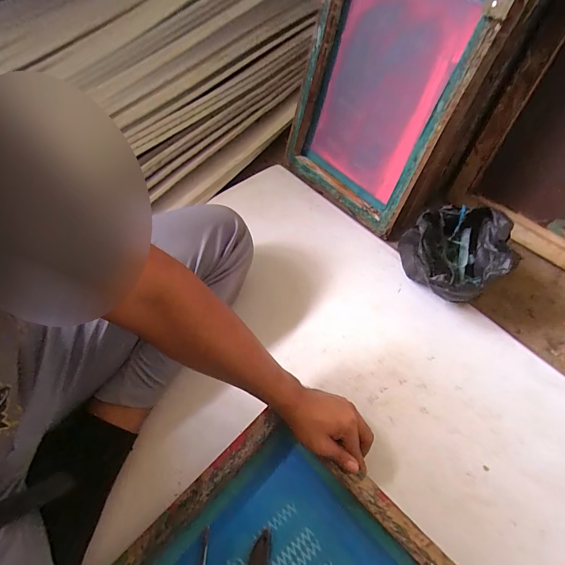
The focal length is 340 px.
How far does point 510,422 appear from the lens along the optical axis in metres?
0.482

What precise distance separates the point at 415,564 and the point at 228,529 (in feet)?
0.795

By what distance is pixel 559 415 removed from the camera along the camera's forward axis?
47.7 cm

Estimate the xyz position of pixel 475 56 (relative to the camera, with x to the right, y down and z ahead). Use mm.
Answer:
(271, -317, 462)

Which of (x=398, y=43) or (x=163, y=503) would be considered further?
(x=398, y=43)

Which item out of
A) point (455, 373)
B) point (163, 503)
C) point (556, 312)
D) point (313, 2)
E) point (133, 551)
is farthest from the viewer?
point (313, 2)

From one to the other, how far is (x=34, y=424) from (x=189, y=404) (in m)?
0.193

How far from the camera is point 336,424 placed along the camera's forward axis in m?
0.440

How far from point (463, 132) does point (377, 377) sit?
466 millimetres

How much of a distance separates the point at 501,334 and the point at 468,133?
373 mm

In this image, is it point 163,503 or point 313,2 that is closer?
point 163,503

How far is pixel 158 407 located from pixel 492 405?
0.507 m

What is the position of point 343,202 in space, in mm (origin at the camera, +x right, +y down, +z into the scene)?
(137, -177, 742)

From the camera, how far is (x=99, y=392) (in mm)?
482

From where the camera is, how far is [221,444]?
0.520 metres

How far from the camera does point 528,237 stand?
2.146 feet

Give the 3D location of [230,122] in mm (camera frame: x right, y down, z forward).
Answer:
(-128, -391, 826)

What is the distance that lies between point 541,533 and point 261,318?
0.492 metres

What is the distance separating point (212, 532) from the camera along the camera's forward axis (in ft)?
1.480

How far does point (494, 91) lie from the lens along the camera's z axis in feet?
1.830

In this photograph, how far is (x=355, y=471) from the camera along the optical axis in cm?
44.3

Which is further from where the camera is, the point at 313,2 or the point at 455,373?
the point at 313,2

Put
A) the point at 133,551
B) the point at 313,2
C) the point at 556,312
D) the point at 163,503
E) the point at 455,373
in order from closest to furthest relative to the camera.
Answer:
the point at 133,551 → the point at 163,503 → the point at 455,373 → the point at 556,312 → the point at 313,2
